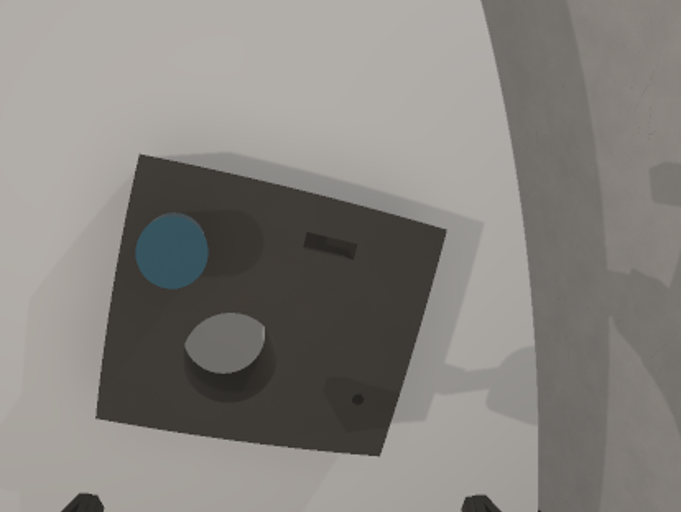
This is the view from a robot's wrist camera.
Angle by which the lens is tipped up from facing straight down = 19°
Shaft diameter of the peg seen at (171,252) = 1 inch
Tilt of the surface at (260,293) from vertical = 90°
